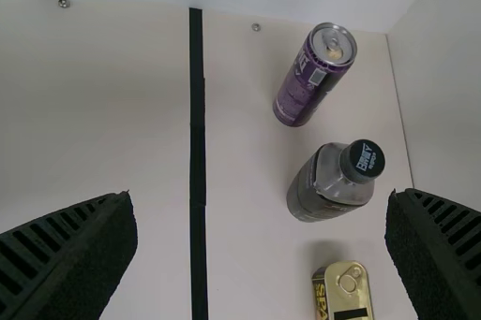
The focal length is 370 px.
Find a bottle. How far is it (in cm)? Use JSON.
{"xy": [334, 184], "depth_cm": 36.3}
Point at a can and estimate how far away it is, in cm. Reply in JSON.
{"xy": [327, 53], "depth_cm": 38.5}
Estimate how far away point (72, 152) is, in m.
0.425
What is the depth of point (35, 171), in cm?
40.8
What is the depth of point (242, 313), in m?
0.426
